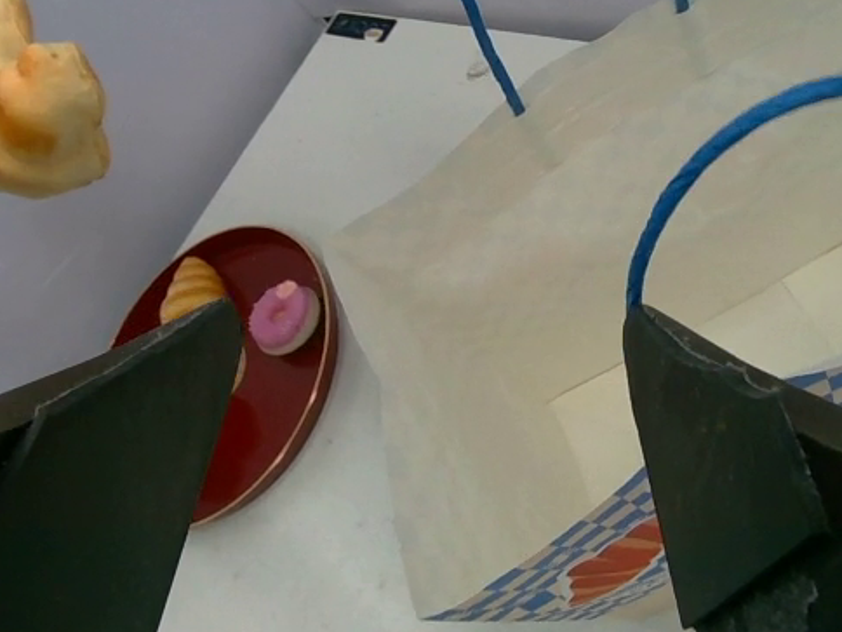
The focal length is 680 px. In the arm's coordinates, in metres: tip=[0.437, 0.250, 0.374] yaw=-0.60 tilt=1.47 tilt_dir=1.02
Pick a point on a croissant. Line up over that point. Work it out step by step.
Croissant: at (18, 105)
Spot straight below the gripper: (701, 555)
Offset right in the picture: about -0.117 m
Offset up in the picture: about 0.075 m
Picture right, in the arm's axes = (cos(yaw), sin(yaw)) = (cos(-0.60), sin(-0.60)) = (0.825, -0.565)
Picture up, in the arm's axes = (-sin(yaw), cos(yaw)) = (0.565, 0.825)
Move = offset right * picture right + offset up * picture up = -0.117 * (0.825, -0.565) + 0.075 * (0.565, 0.825) = (-0.054, 0.128) m
New position = tip + move = (0.437, 0.250) + (-0.054, 0.128) = (0.383, 0.378) m
Distance to move = sqrt((-0.054)^2 + 0.128^2) = 0.139 m
Lined up already (within 0.02 m)? 0.139 >= 0.02, so no
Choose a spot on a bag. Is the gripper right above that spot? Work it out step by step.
Bag: at (811, 251)
Spot straight below the gripper: (701, 555)
Offset right in the picture: about 0.106 m
Offset up in the picture: about 0.172 m
Picture right, in the arm's axes = (cos(yaw), sin(yaw)) = (cos(-0.60), sin(-0.60)) = (0.825, -0.565)
Picture up, in the arm's axes = (-sin(yaw), cos(yaw)) = (0.565, 0.825)
Move = offset right * picture right + offset up * picture up = 0.106 * (0.825, -0.565) + 0.172 * (0.565, 0.825) = (0.185, 0.082) m
New position = tip + move = (0.437, 0.250) + (0.185, 0.082) = (0.622, 0.332) m
Distance to move = sqrt(0.185^2 + 0.082^2) = 0.202 m
Lined up (within 0.02 m)? 0.202 >= 0.02, so no
